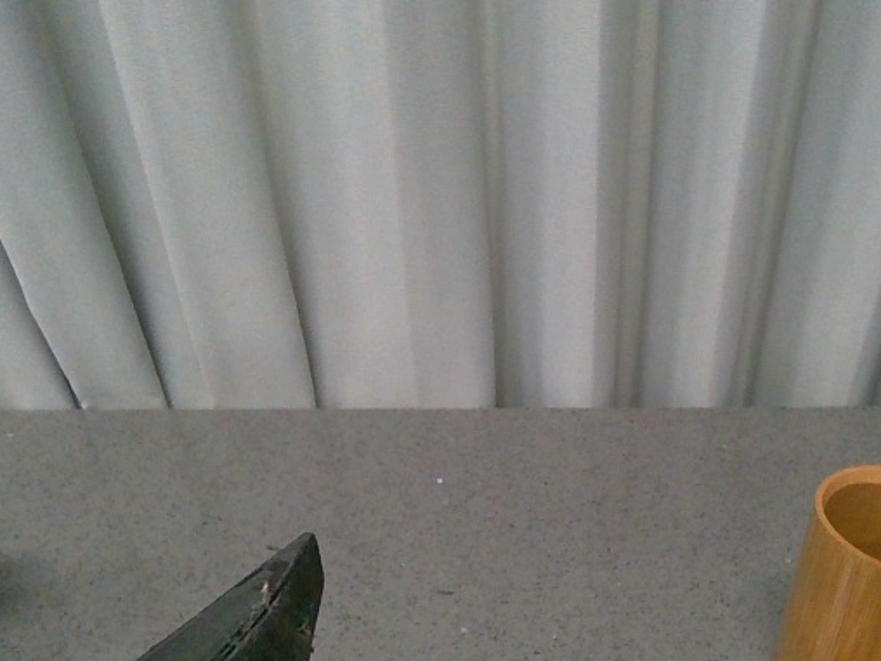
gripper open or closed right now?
can't tell, only one dark pointed tip is clearly visible

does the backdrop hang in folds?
yes

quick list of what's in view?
pale curtain, grey speckled surface, wooden cup, dark pointed tip

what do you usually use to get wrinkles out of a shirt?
an iron

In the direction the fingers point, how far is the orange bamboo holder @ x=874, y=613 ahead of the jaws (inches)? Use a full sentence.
Looking down the gripper's axis, the fingertips are behind the orange bamboo holder @ x=874, y=613 by 5.8 inches.

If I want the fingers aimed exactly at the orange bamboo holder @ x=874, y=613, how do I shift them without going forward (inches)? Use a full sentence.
In its own frame, the gripper should go toward the orange bamboo holder @ x=874, y=613 by 5.8 inches right and 6.9 inches down.

